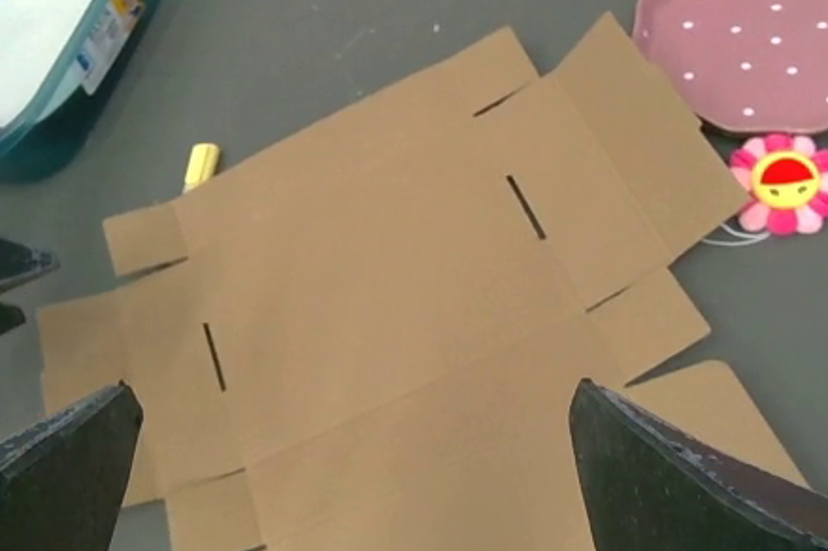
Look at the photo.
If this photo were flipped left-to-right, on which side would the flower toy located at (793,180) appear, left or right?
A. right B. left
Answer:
B.
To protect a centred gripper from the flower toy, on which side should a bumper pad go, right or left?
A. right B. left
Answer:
A.
